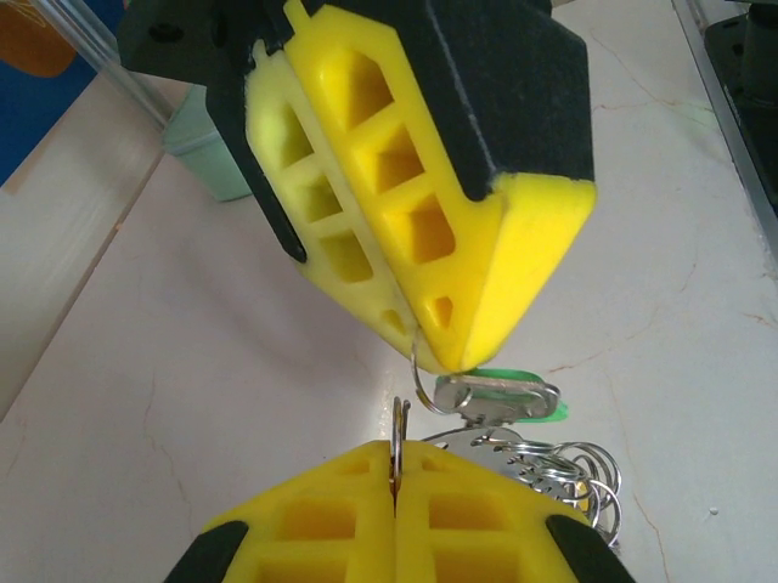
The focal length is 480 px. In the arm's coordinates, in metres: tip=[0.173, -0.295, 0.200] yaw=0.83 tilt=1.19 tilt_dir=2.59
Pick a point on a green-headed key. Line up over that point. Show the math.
Green-headed key: pixel (501, 392)
Spot straight below the gripper: below the image
Error right in the image ≈ 0.022 m
Error up in the image ≈ 0.013 m
Image right, in the arm's axes = (cos(yaw), sin(yaw)) = (cos(0.83), sin(0.83)) = (0.675, 0.738)
Image up, in the arm's axes = (-sin(yaw), cos(yaw)) = (-0.738, 0.675)
Move = error right * image right + error up * image up = 0.022 * (0.675, 0.738) + 0.013 * (-0.738, 0.675) = (0.005, 0.025) m
Target = tip + move = (0.173, -0.295) + (0.005, 0.025) = (0.178, -0.270) m
Distance to move = sqrt(0.005^2 + 0.025^2) = 0.025 m
Lined up to begin with (within 0.02 m)? 0.025 >= 0.02, so no
